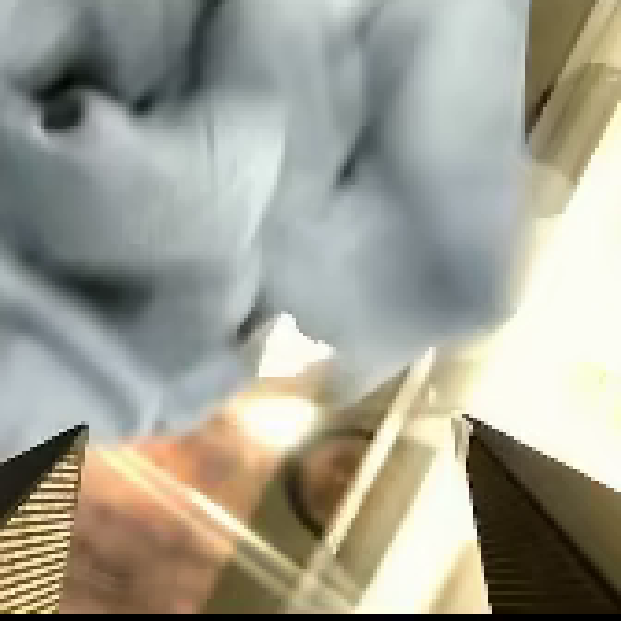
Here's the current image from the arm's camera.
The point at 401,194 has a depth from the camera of thirty-five centimetres.
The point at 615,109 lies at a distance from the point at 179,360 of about twenty-six centimetres.
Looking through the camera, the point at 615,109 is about forty-three centimetres away.
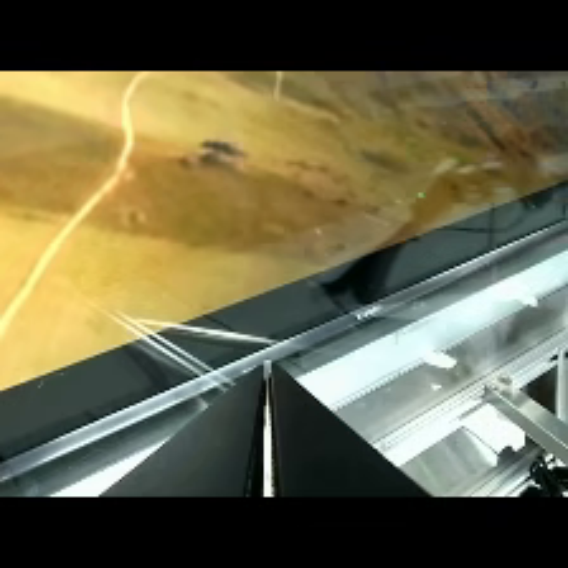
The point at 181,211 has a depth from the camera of thirty-nine centimetres.
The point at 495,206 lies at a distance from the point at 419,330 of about fifteen centimetres.
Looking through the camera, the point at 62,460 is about thirty-eight centimetres away.
